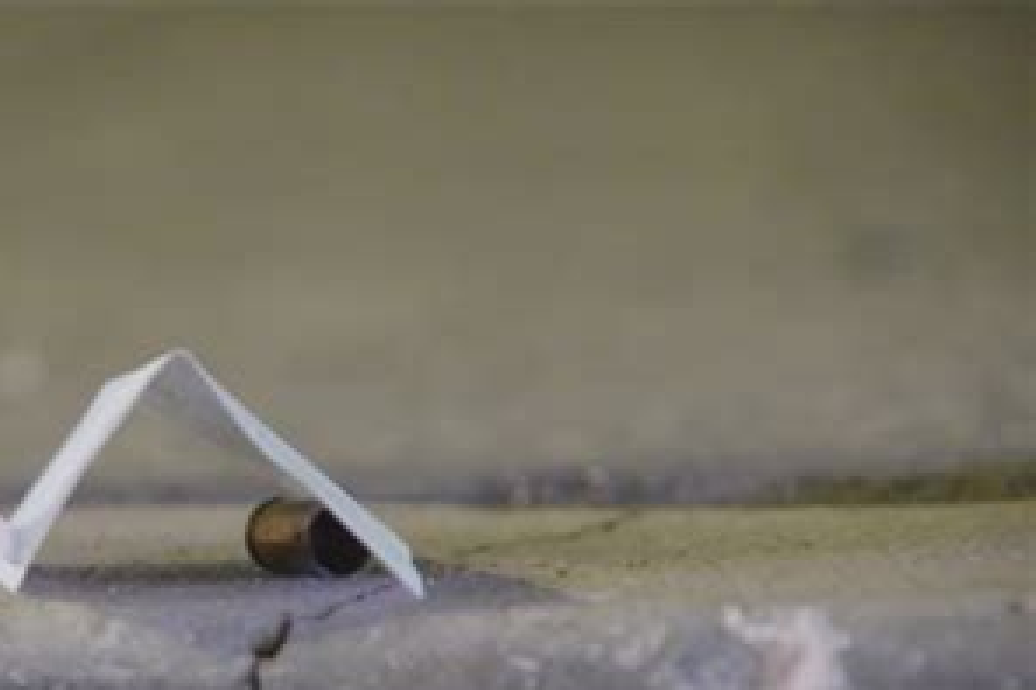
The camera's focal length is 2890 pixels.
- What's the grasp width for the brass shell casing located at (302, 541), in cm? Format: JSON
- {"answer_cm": 1.0}
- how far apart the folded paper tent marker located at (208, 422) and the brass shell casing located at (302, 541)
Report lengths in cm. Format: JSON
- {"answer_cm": 2.1}
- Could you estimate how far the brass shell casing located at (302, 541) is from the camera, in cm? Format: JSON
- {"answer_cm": 38.4}
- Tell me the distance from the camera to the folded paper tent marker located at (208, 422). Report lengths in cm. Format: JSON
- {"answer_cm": 37.6}
